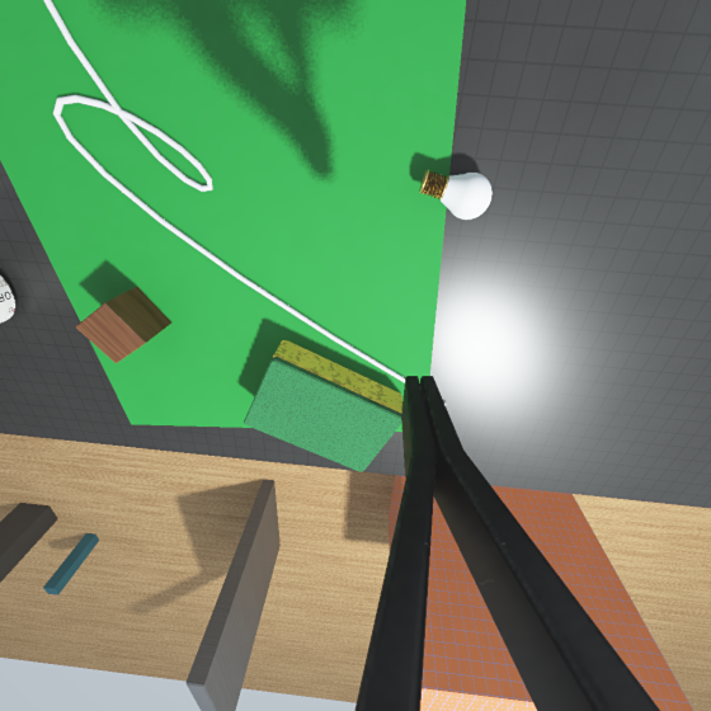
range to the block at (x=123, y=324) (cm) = 21
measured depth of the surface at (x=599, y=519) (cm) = 159
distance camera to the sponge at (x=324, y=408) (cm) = 23
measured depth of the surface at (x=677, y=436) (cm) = 26
